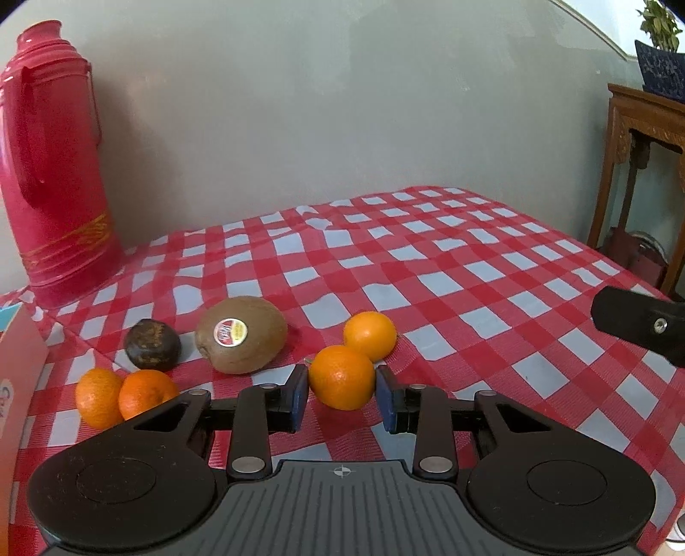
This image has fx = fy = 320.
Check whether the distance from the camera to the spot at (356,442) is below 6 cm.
no
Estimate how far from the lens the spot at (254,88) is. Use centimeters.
37.3 cm
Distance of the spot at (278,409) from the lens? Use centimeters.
9.8 cm
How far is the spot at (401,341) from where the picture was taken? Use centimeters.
20.5 cm
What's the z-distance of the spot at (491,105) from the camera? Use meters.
0.509 m
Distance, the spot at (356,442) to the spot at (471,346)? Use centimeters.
10.7 cm
